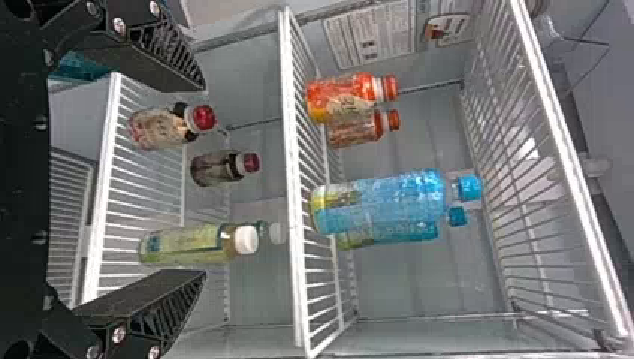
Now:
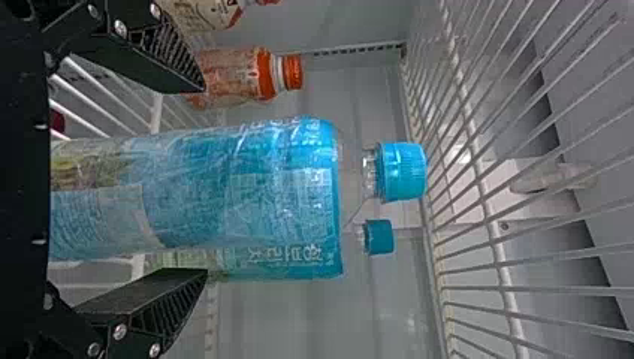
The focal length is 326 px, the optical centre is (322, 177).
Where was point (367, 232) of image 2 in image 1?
[450, 214]
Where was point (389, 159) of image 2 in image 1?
[464, 184]
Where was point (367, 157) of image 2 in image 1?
[453, 184]
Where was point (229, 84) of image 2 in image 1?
[358, 134]
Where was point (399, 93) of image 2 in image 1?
[460, 114]
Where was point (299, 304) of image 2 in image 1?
[404, 262]
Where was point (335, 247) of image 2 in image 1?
[433, 223]
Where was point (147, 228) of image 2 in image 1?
[369, 219]
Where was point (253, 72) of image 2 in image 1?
[372, 125]
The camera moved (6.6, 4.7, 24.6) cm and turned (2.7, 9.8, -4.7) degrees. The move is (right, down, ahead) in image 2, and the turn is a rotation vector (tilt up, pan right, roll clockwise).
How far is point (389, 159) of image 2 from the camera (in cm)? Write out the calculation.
In image 1: (464, 184)
Lens distortion: small
With the camera's turn undone = (464, 184) rotated by (-2.7, -9.8, 4.7) degrees = (400, 207)
Disparity in y = 207 - 159 = 48 px
Pixels from centre = 207 - 177 = 30 px
Depth = (focal length * move down - pixels from centre * move ahead) / disparity = (326 * 4.7 - 30 * 24.6) / 48 = (1532.2 - 738) / 48 = 794.2 / 48 = 16.5 cm
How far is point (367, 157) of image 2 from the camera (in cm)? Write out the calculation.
In image 1: (453, 184)
Lens distortion: small
With the camera's turn undone = (453, 184) rotated by (-2.7, -9.8, 4.7) degrees = (391, 207)
Disparity in y = 207 - 157 = 50 px
Pixels from centre = 207 - 177 = 30 px
Depth = (focal length * move down - pixels from centre * move ahead) / disparity = (326 * 4.7 - 30 * 24.6) / 50 = (1532.2 - 738) / 50 = 794.2 / 50 = 15.9 cm
